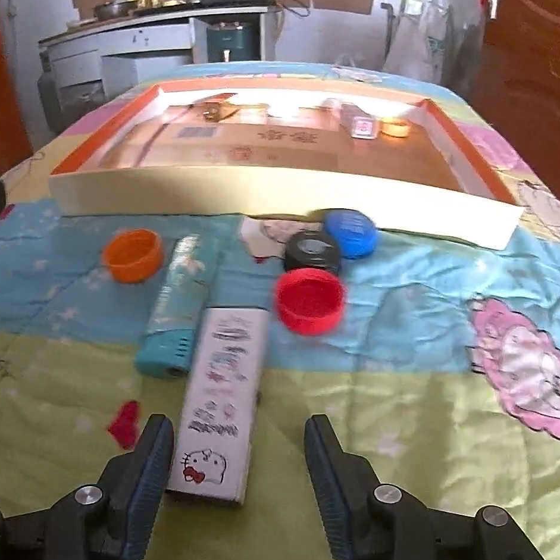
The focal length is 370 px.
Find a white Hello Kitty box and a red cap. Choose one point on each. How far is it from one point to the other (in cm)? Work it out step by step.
White Hello Kitty box: pixel (210, 462), depth: about 11.2 cm
Red cap: pixel (309, 296), depth: about 15.9 cm
Offset in the image plane: about 6.9 cm
Depth offset = 15.9 - 11.2 = 4.7 cm
Distance = sqrt(offset in the image plane^2 + depth offset^2) = sqrt(6.9^2 + 4.7^2) = 8.3 cm
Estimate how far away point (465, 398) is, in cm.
12.9
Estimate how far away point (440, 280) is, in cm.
16.9
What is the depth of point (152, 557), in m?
0.100
